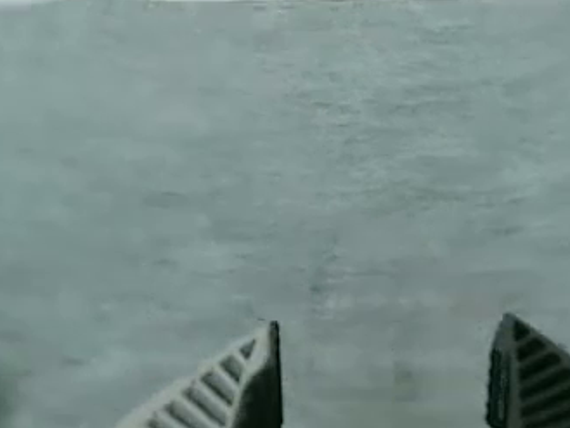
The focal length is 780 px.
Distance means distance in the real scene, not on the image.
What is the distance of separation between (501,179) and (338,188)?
2.68 inches

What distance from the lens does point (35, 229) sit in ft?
0.98

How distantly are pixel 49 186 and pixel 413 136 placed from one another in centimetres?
15.2

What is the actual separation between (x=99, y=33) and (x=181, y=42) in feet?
0.14

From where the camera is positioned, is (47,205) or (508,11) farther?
(508,11)

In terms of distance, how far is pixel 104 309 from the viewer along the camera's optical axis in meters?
0.27

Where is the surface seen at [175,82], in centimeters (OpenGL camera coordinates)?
(-5.1, 6.2, -37.5)

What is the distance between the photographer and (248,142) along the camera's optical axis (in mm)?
337

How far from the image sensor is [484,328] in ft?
0.84

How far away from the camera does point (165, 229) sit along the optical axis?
0.30 meters

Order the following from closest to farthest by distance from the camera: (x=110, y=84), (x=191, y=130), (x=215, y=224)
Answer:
(x=215, y=224) < (x=191, y=130) < (x=110, y=84)

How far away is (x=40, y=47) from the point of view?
399mm

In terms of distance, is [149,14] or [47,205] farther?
[149,14]

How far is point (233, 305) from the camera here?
0.27 meters

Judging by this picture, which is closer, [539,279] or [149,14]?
[539,279]

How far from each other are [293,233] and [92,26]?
0.19 metres

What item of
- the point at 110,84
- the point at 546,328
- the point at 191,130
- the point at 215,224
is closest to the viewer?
the point at 546,328

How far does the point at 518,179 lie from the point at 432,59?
0.322 feet

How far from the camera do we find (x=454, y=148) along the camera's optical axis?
33.1cm

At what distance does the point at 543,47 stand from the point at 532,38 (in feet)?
0.03

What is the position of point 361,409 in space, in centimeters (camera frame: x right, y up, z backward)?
(2.3, -5.9, -23.4)

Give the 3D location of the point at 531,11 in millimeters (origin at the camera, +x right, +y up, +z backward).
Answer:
(137, 113, -424)

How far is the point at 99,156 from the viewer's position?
0.33 m
